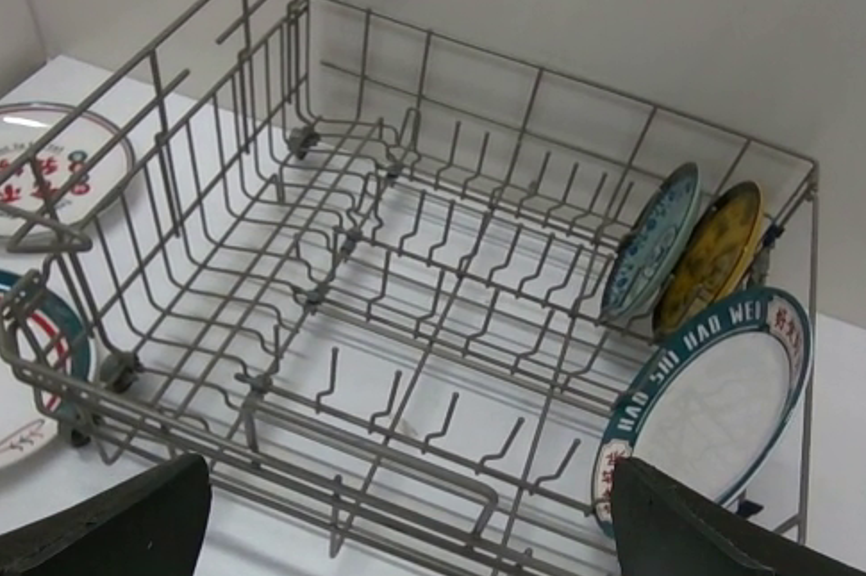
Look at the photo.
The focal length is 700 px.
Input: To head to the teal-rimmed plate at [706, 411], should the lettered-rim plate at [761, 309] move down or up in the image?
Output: Down.
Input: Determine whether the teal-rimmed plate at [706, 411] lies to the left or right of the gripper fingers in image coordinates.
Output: Right.
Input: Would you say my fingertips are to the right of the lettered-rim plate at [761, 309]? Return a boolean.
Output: False
